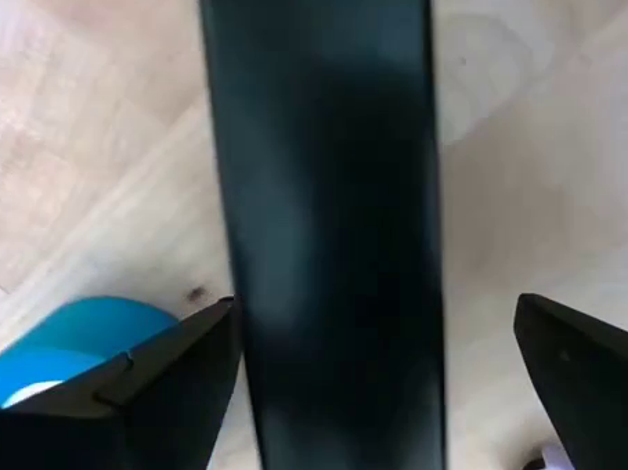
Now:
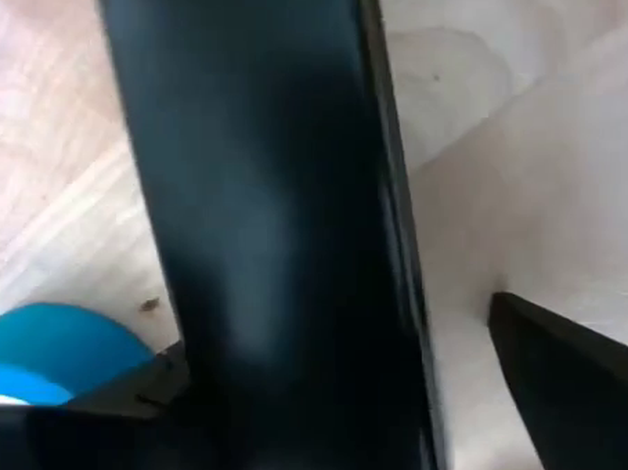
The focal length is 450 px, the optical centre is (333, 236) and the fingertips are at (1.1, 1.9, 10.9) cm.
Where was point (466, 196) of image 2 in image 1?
[490, 172]
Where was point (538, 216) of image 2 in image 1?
[556, 192]
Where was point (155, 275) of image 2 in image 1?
[204, 264]
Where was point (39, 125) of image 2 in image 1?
[88, 126]
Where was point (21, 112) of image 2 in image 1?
[71, 115]
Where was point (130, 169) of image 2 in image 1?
[188, 161]
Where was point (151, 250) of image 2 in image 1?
[202, 239]
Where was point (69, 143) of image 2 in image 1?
[118, 141]
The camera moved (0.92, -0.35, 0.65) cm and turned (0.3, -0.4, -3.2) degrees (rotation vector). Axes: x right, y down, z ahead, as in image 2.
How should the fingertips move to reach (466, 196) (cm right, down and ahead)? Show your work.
Match in image 1: (490, 172)
Lens distortion: small
Without the rotation = (490, 172) rotated by (-0.3, 0.4, 3.2) degrees = (497, 183)
Shift in x = 497 - 466 = 31 px
Pixels from centre = 497 - 333 = 164 px
Depth = (focal length × move right - pixels from centre × move ahead) / shift = (450 × 0.92 - 164 × 0.65) / 31 = (414 - 106.6) / 31 = 307.4 / 31 = 9.9 cm
Right of the camera = (x - centre x) × depth / focal length = (466 - 333) × 9.9 / 450 = 2.9 cm
Down from the camera = (y - centre y) × depth / focal length = (196 - 236) × 9.9 / 450 = -0.9 cm
Offset = (right, down, depth) - fingertips = (2.9, -0.9, 9.9) - (1.1, 1.9, 10.9) = (1.8, -2.8, -1.0) cm
Between the fingers? no
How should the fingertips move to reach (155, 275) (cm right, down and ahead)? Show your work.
Match in image 1: (204, 264)
Lens distortion: small
Without the rotation = (204, 264) rotated by (-0.3, 0.4, 3.2) degrees = (206, 259)
Shift in x = 206 - 155 = 51 px
Pixels from centre = 206 - 333 = -127 px
Depth = (focal length × move right - pixels from centre × move ahead) / shift = (450 × 0.92 - (-127) × 0.65) / 51 = (414 - (-82.55)) / 51 = 496.55 / 51 = 9.7 cm
Right of the camera = (x - centre x) × depth / focal length = (155 - 333) × 9.7 / 450 = -3.8 cm
Down from the camera = (y - centre y) × depth / focal length = (275 - 236) × 9.7 / 450 = 0.8 cm
Offset = (right, down, depth) - fingertips = (-3.8, 0.8, 9.7) - (1.1, 1.9, 10.9) = (-4.9, -1.1, -1.2) cm
Between the fingers? maybe
